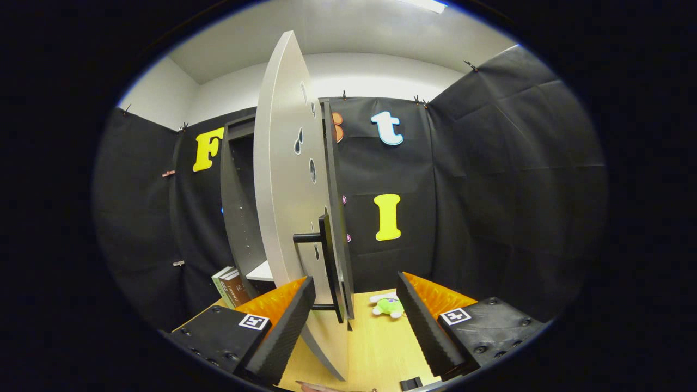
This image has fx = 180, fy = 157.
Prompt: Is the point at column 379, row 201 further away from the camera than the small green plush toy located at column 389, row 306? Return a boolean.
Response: True

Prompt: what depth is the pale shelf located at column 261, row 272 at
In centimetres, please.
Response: Somewhere near 53.2 centimetres.

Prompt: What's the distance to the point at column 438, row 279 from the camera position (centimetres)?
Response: Estimated at 105.1 centimetres.

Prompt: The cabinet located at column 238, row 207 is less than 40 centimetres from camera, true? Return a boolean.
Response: False

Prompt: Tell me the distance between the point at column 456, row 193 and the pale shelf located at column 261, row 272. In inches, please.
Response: I'd say 42.4 inches.

